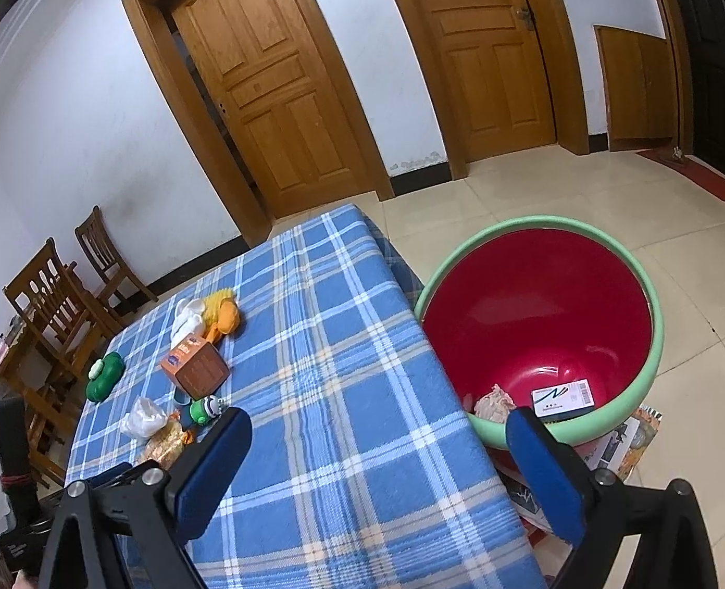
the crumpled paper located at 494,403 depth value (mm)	378
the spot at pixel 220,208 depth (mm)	1825
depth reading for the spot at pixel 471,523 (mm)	124
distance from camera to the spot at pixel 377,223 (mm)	1648
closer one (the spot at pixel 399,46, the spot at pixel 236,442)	spot at pixel 236,442
